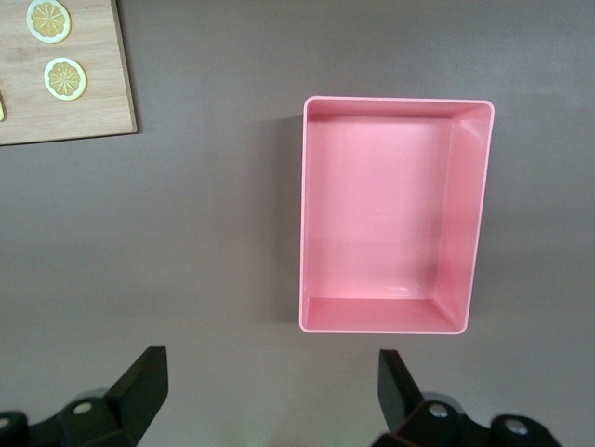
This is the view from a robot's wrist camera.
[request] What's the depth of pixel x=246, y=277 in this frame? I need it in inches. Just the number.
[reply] 23.6
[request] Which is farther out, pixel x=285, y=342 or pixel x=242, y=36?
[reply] pixel x=285, y=342
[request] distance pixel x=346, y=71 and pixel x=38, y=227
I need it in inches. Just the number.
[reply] 21.6
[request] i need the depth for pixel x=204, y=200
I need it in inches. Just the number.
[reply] 22.6
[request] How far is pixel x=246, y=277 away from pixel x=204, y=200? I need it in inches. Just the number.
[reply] 5.7
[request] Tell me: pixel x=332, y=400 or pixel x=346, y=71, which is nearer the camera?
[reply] pixel x=346, y=71
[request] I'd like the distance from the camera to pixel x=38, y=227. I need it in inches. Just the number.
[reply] 22.9
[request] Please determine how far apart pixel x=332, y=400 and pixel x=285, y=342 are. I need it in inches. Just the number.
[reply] 5.6
